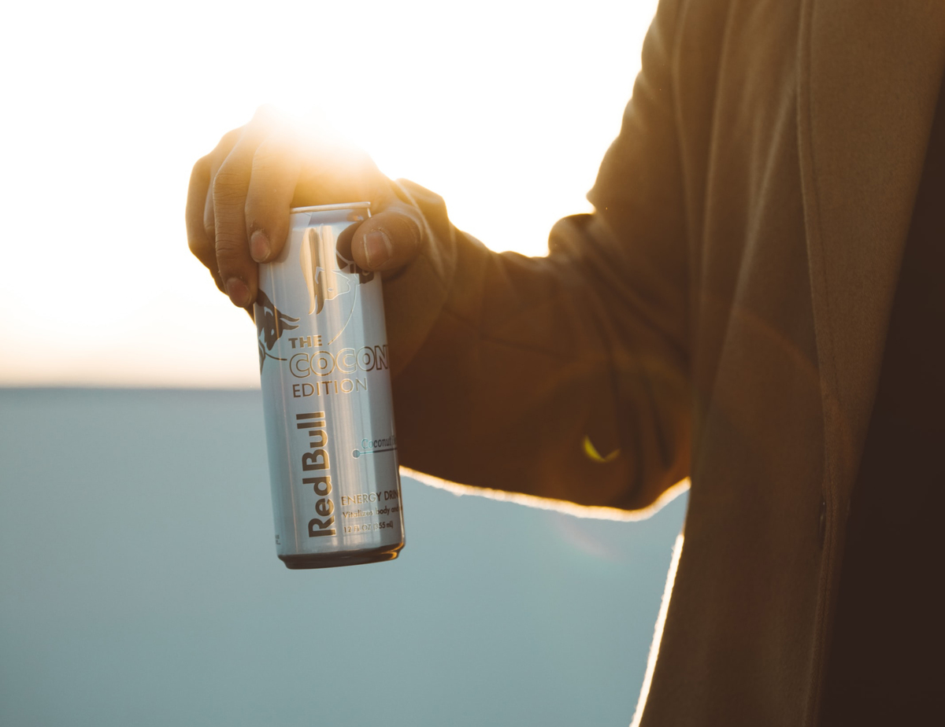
* **the energy drink can at (327,397) depth (from camera):** 17 inches.
* **camera-nearest of pixel (717,238) and pixel (871,57):** Pixel (871,57).
* **pixel (317,157) z distance from camera:** 16 inches.
* **pixel (924,191) z-depth:** 16 inches.
* **point-to-point distance the energy drink can at (327,397)–pixel (871,57):** 11 inches.
* **spatial distance pixel (717,238) to pixel (924,191):** 4 inches.
